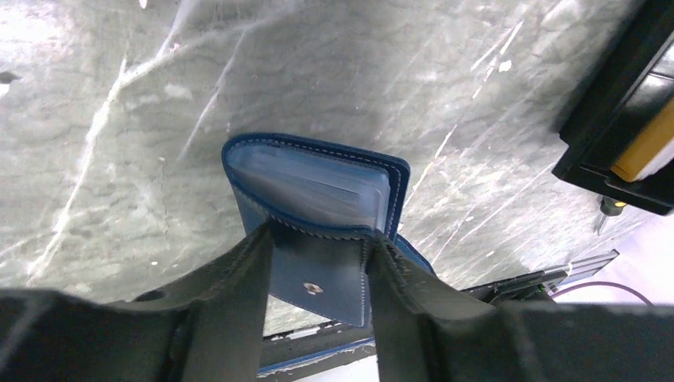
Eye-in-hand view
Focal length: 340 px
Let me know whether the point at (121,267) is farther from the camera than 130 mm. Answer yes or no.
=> Yes.
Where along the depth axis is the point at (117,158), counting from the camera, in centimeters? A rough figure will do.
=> Roughly 13 cm.
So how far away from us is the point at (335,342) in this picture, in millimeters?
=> Roughly 362 mm.
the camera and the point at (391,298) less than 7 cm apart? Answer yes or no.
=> No.
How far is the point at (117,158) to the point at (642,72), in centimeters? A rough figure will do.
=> Roughly 25 cm.
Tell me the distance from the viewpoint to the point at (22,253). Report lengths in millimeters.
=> Roughly 141 mm.
